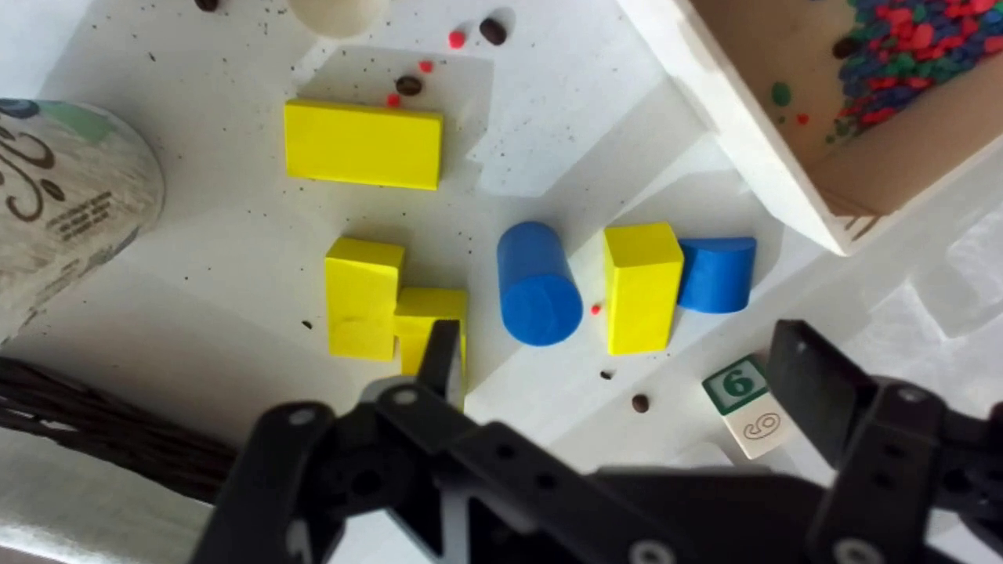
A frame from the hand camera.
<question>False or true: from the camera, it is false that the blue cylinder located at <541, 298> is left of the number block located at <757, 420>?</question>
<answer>false</answer>
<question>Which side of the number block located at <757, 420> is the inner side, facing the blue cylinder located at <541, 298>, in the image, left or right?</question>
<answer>left</answer>
